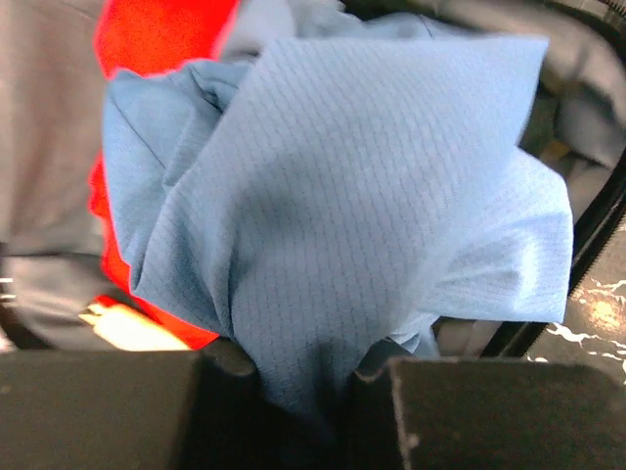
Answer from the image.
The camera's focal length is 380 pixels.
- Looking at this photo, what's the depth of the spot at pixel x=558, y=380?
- The camera is 3.2 cm from the spot at pixel x=558, y=380.
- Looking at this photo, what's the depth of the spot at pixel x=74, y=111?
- The camera is 33.9 cm from the spot at pixel x=74, y=111.
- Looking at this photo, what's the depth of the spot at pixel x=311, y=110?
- The camera is 8.7 cm from the spot at pixel x=311, y=110.
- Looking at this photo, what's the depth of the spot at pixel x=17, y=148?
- The camera is 31.3 cm from the spot at pixel x=17, y=148.
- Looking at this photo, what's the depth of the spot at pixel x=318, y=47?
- The camera is 9.3 cm from the spot at pixel x=318, y=47.
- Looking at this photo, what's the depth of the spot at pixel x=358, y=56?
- The camera is 9.2 cm from the spot at pixel x=358, y=56.
